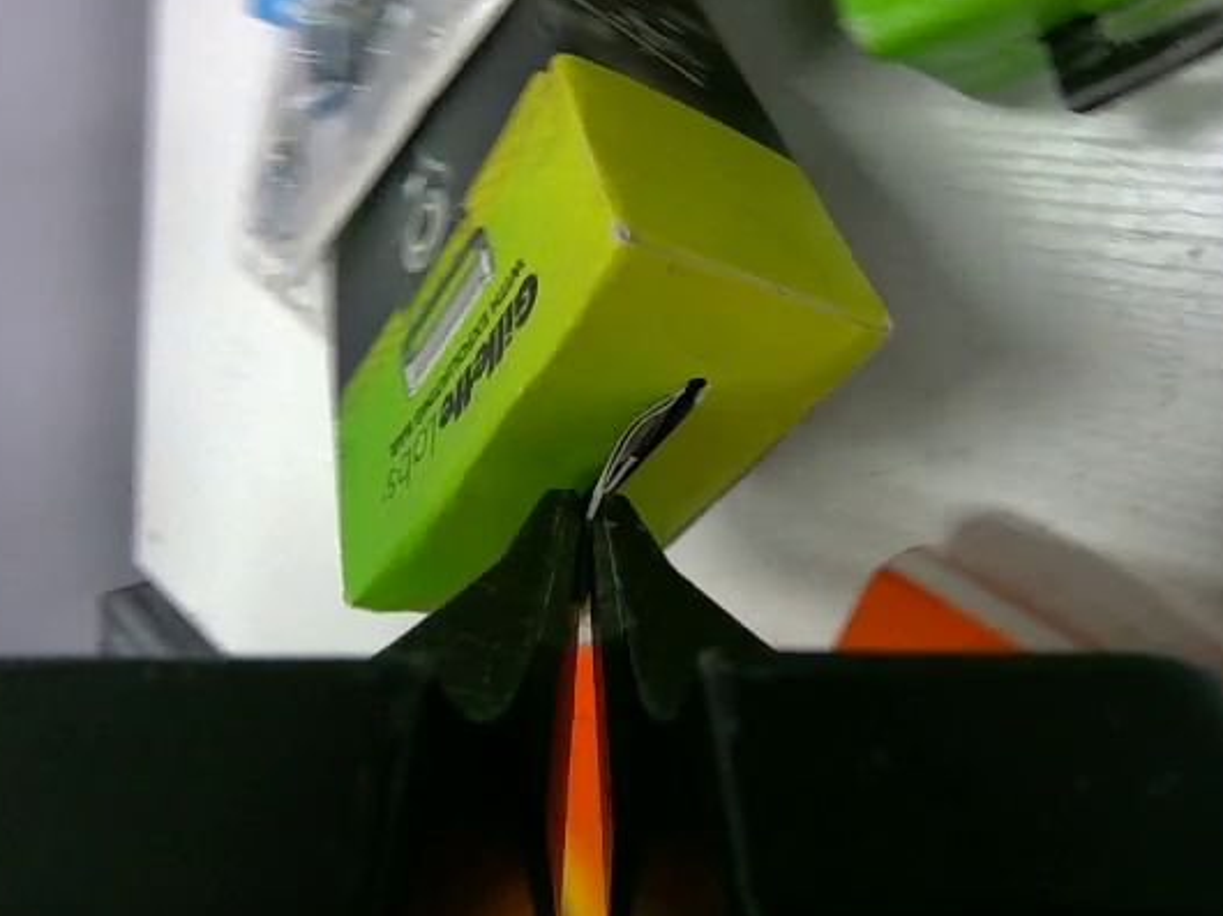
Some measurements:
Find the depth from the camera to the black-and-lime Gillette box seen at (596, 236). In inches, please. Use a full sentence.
The black-and-lime Gillette box seen at (596, 236) appears at a camera distance of 4.8 inches.
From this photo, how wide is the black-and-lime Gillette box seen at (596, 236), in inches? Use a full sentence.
The width across the black-and-lime Gillette box seen at (596, 236) works out to 4.6 inches.
